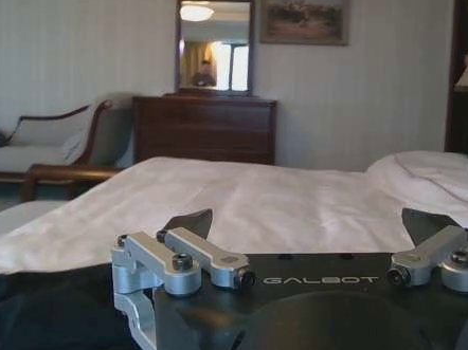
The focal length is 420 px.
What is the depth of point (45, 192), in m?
3.219
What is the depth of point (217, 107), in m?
3.187
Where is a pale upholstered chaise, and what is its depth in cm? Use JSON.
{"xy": [91, 134], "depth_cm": 294.4}
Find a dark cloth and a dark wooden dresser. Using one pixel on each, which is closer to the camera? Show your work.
Dark cloth: pixel (37, 321), depth ≈ 45.7 cm
Dark wooden dresser: pixel (207, 127), depth ≈ 318.9 cm
Comparison: 45.7 < 318.9
Closer: dark cloth
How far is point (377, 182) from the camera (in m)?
1.594
